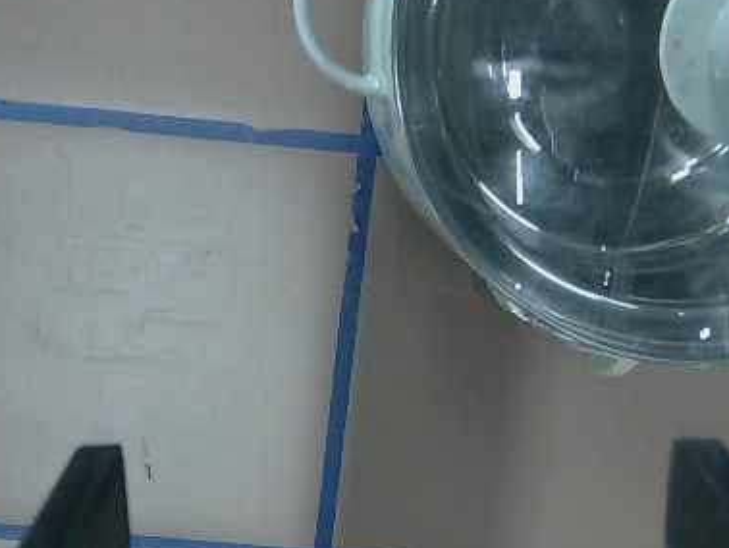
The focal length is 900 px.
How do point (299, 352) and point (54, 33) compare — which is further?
point (299, 352)

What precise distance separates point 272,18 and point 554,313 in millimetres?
209

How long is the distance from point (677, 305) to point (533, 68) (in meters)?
0.121

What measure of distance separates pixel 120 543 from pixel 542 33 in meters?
0.317

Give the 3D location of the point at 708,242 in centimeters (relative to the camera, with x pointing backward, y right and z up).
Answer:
(-39.5, 14.8, 1.4)

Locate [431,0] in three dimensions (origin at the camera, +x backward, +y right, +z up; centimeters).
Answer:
(-33.0, 2.4, 10.0)

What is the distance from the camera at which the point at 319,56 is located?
1.095 ft

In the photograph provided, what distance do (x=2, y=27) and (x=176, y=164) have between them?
109mm

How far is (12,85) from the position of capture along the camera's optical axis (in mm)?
448

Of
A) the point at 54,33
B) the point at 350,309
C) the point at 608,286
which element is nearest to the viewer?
the point at 608,286

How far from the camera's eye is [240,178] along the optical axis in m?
0.465

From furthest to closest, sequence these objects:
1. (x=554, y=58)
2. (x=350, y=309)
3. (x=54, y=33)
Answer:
(x=350, y=309), (x=54, y=33), (x=554, y=58)

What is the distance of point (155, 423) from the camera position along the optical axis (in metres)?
0.495

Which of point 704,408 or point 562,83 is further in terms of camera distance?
point 704,408

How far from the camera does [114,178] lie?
0.462 metres

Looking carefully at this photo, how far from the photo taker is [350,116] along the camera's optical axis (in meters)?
0.460

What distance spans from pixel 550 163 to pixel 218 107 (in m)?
0.168

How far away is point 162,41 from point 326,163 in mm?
103

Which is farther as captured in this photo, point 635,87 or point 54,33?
point 54,33

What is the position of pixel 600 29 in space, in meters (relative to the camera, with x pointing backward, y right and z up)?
(-0.399, 0.104, 0.108)

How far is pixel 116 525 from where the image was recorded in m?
0.139

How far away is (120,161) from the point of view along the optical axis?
46.0 centimetres

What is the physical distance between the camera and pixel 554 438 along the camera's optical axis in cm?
50.9
